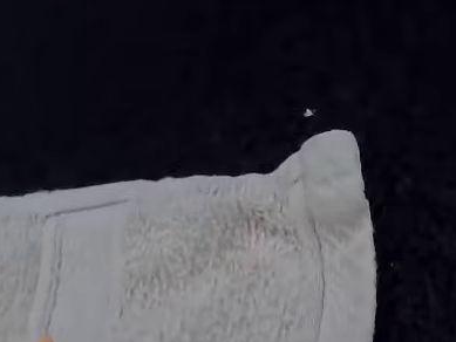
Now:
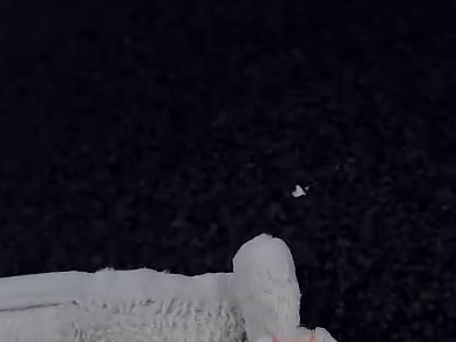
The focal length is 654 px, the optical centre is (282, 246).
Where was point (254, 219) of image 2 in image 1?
[276, 134]
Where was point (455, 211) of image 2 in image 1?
[424, 122]
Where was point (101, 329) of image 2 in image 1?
[161, 219]
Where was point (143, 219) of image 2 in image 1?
[190, 138]
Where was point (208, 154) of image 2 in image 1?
[238, 91]
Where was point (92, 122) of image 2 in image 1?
[144, 74]
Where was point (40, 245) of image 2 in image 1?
[106, 163]
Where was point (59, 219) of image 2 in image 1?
[121, 143]
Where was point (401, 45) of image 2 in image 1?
[382, 12]
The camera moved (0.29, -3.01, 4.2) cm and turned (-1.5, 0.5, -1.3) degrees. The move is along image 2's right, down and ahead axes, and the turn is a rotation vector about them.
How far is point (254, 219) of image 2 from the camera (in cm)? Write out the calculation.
In image 1: (276, 134)
Lens distortion: small
With the camera's turn undone = (276, 134) rotated by (1.5, -0.5, 1.3) degrees = (273, 116)
Disparity in y = 116 - 219 = -103 px
Pixels from centre = 116 - 246 = -130 px
Depth = (focal length × move down - pixels from centre × move ahead) / disparity = (654 × (-3.01) - (-130) × 4.2) / (-103) = (-1968.54 - (-546)) / (-103) = -1422.54 / (-103) = 13.8 cm
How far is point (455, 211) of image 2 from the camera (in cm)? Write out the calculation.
In image 1: (424, 122)
Lens distortion: too large to triangulate
Estimated depth ≈ 12.7 cm
